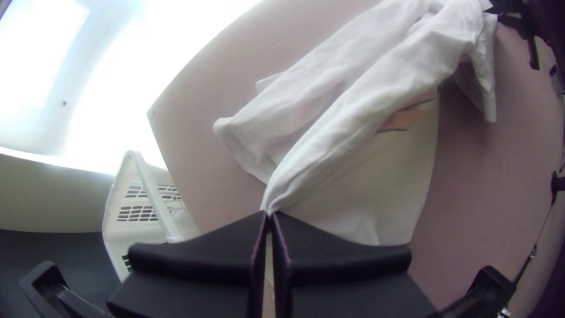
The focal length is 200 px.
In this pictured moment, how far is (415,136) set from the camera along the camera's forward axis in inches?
7.82

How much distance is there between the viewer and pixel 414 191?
0.196 metres

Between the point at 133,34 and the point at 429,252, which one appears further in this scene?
the point at 133,34

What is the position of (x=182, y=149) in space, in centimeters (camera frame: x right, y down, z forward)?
(-15.2, -2.4, 33.9)

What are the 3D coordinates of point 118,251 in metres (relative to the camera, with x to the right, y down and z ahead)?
(-0.472, 0.279, 0.462)

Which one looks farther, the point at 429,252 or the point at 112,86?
the point at 112,86

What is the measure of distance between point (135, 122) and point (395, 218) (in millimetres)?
703

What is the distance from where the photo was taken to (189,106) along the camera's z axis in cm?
34.8

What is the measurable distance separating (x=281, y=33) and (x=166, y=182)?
353 millimetres

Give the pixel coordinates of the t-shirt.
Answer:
(376,89)

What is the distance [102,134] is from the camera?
483 mm

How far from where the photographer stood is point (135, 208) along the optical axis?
490mm

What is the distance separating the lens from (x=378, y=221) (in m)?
0.203

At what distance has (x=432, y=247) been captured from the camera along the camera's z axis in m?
0.177

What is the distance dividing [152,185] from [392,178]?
0.370 meters

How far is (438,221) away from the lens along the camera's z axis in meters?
0.180

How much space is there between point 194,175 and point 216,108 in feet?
0.385

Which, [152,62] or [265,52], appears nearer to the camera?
[265,52]
